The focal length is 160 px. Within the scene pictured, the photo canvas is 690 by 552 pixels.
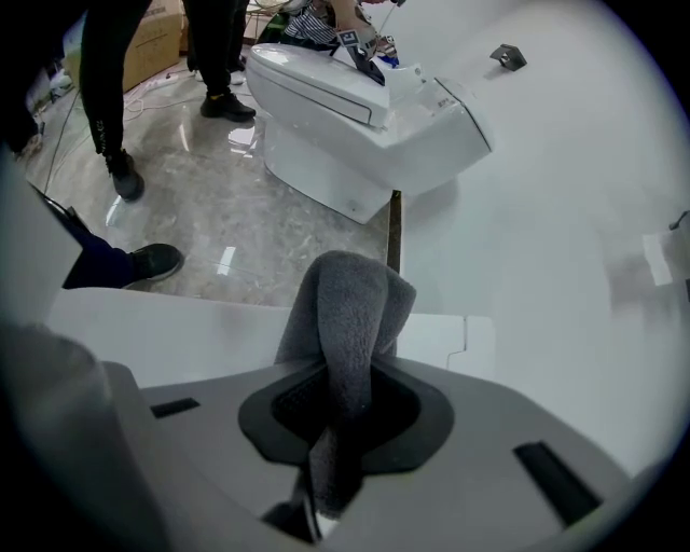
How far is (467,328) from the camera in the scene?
0.193 meters

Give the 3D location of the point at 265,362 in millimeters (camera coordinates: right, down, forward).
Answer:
(-51, 54, 87)

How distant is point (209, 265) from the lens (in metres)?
0.439

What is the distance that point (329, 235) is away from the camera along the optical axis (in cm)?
67.7

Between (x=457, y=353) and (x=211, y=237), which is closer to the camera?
(x=457, y=353)

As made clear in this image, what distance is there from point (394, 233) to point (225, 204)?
76.8 centimetres

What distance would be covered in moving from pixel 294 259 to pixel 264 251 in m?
0.112

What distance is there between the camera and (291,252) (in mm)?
586

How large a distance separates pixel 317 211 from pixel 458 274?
0.593 metres

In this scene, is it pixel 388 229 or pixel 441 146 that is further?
pixel 388 229

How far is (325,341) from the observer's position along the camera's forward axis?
91 millimetres

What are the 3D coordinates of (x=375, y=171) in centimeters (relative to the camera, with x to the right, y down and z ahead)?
(8.7, -32.3, 45.8)

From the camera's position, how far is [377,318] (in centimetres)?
9.8

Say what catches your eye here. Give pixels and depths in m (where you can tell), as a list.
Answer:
- wall [538,194]
- grey cloth [349,307]: 0.094 m

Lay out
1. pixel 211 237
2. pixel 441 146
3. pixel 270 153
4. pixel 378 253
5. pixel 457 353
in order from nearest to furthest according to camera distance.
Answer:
1. pixel 457 353
2. pixel 441 146
3. pixel 211 237
4. pixel 270 153
5. pixel 378 253

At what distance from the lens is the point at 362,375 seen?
83 mm

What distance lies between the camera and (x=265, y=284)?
524mm

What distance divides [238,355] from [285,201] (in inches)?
25.73
